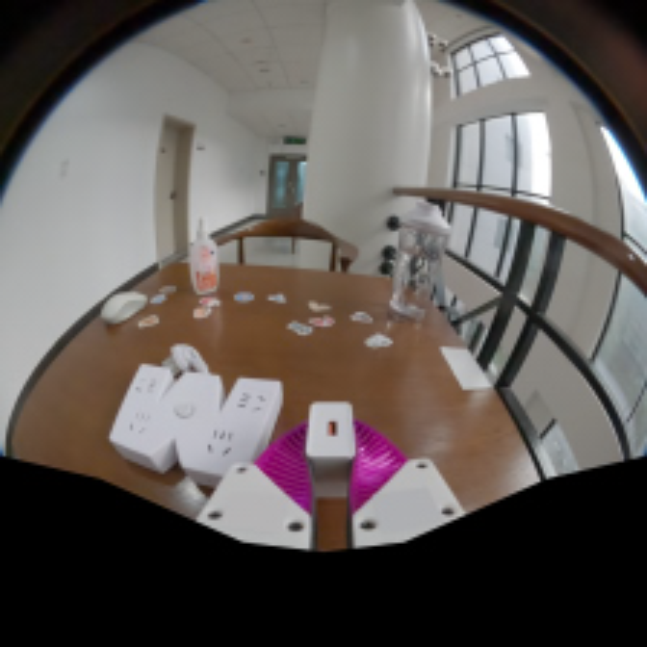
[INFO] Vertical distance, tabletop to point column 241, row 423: 3.2 cm.
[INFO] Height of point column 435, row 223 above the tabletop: 18.3 cm.
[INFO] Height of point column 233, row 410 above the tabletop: 3.2 cm.
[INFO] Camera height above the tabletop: 19.8 cm.
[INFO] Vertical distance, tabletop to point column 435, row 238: 15.9 cm.
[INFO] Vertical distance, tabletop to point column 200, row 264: 6.6 cm.
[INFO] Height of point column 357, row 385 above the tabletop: 0.0 cm.
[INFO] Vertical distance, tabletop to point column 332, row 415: 9.3 cm.
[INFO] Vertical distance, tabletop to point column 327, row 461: 9.0 cm.
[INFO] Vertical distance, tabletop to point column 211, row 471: 3.1 cm.
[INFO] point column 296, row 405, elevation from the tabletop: 0.0 cm.
